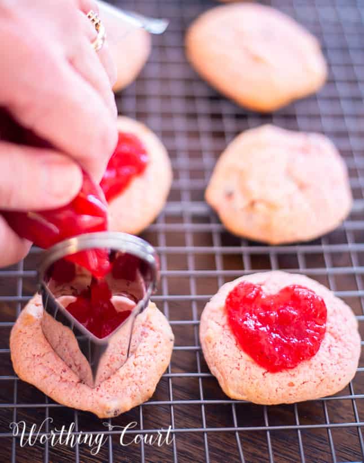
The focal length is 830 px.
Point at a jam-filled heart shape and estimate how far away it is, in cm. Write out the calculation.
Location: (277, 323)
Opposite edges: (225, 308), (322, 338)
Size in the image = √((322 − 225)² + (338 − 308)²) = 102 px
Actual size ≈ 4.3 cm
Distance from the camera = focal length × actual size ÷ size in the image = 830 × 4.3 ÷ 102 = 35.0 cm
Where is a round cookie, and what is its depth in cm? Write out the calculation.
Location: (70, 384)
Opposite edges: (11, 358), (165, 367)
Size in the image = √((165 − 11)² + (367 − 358)²) = 154 px
Actual size ≈ 6.4 cm
Distance from the camera = focal length × actual size ÷ size in the image = 830 × 6.4 ÷ 154 = 34.5 cm
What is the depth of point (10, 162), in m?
0.254
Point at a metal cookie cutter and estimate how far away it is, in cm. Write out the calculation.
Location: (124, 297)
Opposite edges: (75, 372), (117, 232)
Size in the image = √((117 − 75)² + (372 − 232)²) = 146 px
Actual size ≈ 5.5 cm
Distance from the camera = focal length × actual size ÷ size in the image = 830 × 5.5 ÷ 146 = 31.3 cm
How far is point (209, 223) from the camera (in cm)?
41.4
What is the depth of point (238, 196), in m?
0.411
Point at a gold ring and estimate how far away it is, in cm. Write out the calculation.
Location: (98, 30)
Opposite edges: (91, 9), (101, 48)
Size in the image = √((101 − 91)² + (48 − 9)²) = 40 px
Actual size ≈ 1.4 cm
Distance from the camera = focal length × actual size ÷ size in the image = 830 × 1.4 ÷ 40 = 29.1 cm
